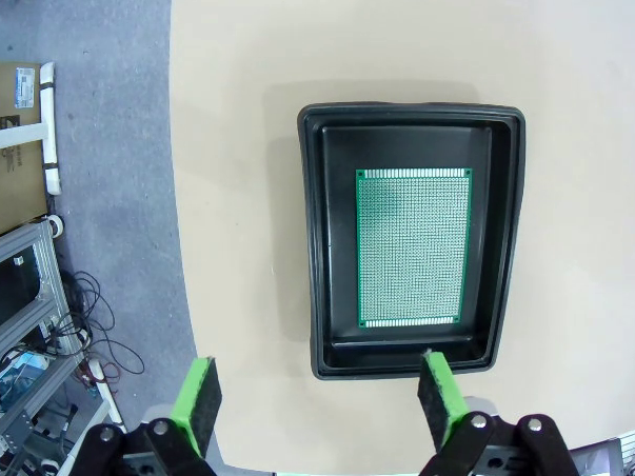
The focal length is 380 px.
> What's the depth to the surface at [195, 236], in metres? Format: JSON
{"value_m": 0.266}
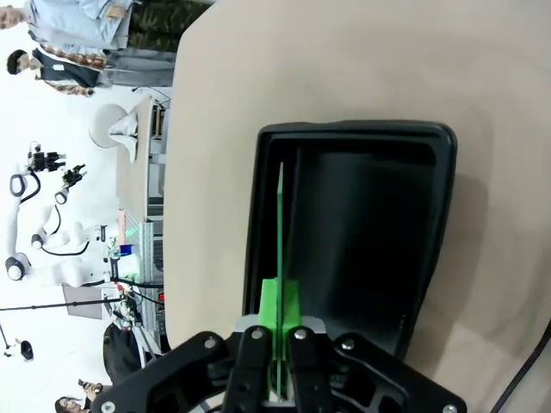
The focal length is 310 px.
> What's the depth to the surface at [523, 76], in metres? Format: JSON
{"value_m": 0.095}
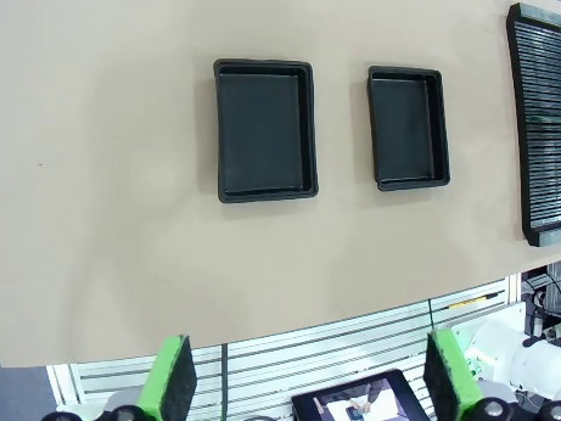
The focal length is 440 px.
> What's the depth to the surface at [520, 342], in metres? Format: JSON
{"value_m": 0.810}
